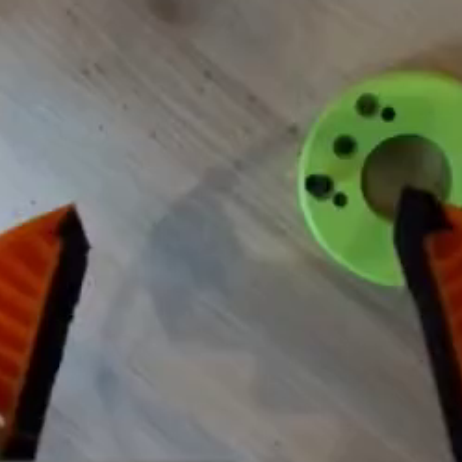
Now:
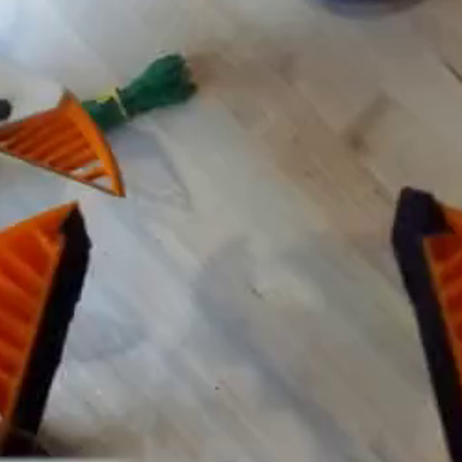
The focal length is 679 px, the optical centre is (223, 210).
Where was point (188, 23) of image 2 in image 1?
out of view
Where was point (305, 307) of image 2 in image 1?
[129, 274]
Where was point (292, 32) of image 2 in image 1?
out of view
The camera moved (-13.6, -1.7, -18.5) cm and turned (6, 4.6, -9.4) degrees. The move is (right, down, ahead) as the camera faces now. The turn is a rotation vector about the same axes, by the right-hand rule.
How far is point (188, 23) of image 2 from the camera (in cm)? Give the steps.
Match in image 1: out of view, so can't triangulate
Estimated depth ≈ 51.8 cm
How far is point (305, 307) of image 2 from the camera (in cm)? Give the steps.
Match in image 1: (129, 274)
Lens distortion: small
Corrected for the turn = (129, 274) rotated by (-6, -4.6, 9.4) degrees = (56, 327)
Disparity in x = 56 - 305 = -249 px
Pixels from centre = 56 - 223 = -167 px
Depth = (focal length * move right - pixels from centre * move ahead) / disparity = (679 * (-13.6) - (-167) * (-18.5)) / (-249) = (-9234.4 - 3089.5) / (-249) = -12323.9 / (-249) = 49.5 cm
